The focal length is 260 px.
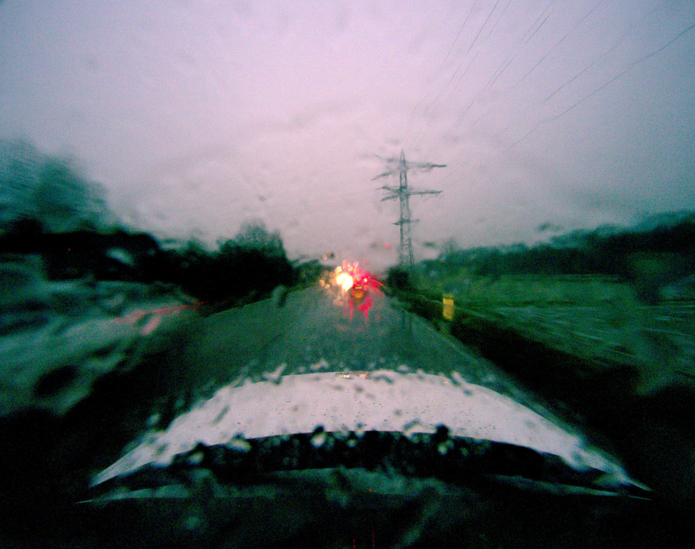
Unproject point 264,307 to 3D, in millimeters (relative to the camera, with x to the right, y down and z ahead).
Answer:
(-4116, 1607, 12183)

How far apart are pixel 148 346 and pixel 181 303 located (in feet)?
3.40

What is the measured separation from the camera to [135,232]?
1577 cm

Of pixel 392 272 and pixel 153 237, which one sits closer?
pixel 153 237

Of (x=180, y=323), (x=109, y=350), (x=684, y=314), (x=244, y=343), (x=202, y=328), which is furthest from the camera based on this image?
(x=684, y=314)

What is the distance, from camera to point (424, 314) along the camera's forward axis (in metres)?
9.52

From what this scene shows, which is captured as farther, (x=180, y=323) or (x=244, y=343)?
(x=244, y=343)

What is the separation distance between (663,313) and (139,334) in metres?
32.5

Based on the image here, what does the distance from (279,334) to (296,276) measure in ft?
131

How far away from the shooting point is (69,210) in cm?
1052

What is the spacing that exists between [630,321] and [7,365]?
25.8m

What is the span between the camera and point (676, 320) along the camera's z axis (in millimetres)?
17102

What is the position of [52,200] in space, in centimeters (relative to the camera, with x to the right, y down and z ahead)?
(-1153, -276, 1000)

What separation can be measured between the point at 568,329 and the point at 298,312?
13995 millimetres

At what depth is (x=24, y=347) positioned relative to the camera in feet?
7.54

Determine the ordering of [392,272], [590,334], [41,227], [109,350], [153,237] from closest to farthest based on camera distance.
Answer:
[109,350] → [41,227] → [590,334] → [153,237] → [392,272]

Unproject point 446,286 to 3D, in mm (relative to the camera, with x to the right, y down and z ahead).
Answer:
(3057, 434, 8430)

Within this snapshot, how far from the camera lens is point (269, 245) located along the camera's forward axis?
3467 centimetres

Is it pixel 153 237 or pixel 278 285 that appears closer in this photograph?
pixel 153 237

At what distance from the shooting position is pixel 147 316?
3.63 m

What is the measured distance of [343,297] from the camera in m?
19.6

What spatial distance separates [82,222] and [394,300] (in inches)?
580

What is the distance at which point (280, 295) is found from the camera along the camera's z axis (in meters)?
19.7
